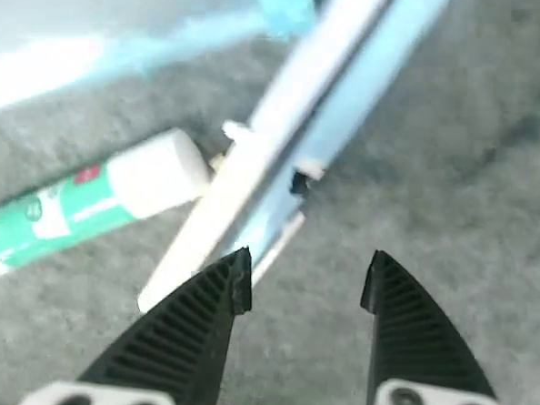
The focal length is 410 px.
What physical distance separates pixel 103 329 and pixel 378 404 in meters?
0.133

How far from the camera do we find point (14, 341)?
0.178 meters

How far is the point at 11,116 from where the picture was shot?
0.432 ft

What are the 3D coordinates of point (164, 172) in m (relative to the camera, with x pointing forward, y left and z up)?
(0.117, 0.030, 0.009)

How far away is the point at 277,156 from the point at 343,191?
25mm

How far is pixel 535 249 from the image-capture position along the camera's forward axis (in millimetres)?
139

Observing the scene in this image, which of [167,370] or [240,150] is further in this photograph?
[240,150]

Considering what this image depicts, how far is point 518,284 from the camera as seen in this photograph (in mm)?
146

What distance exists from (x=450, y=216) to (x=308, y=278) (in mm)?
54

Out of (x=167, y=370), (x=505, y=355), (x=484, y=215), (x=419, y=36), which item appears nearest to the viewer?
(x=167, y=370)

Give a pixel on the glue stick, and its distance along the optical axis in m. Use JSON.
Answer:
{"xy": [87, 204], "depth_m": 0.123}

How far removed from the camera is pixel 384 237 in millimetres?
142

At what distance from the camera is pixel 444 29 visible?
0.111 m

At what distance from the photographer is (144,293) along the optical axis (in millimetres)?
154

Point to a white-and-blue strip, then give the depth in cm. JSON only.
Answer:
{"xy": [260, 161], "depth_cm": 11.9}

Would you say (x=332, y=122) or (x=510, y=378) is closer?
(x=332, y=122)

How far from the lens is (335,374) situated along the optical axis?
173 mm

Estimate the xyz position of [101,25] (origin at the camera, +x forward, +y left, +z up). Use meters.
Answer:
(0.117, 0.047, 0.050)

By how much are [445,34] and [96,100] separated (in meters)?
0.104
